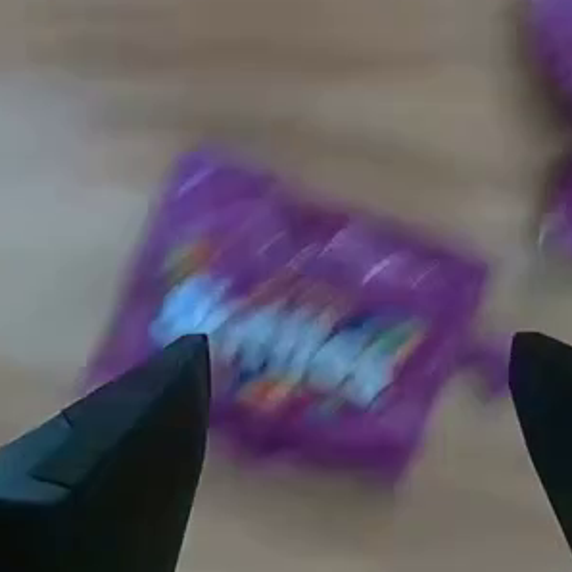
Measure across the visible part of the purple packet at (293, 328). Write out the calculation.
True span ≈ 8.0 cm
Opposite edges: (137, 260), (438, 391)
Span in pixels = √((438 - 137)² + (391 - 260)²) = 328 px
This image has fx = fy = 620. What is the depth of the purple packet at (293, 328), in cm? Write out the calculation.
Depth = focal length · true span / span in pixels = 620 · 8.0 / 328 = 15.1 cm
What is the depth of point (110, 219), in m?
0.164
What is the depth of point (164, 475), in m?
0.081
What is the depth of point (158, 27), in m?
0.159
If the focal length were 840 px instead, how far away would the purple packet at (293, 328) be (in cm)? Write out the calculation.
Depth = focal length · true span / span in pixels = 840 · 8.0 / 328 = 20.5 cm
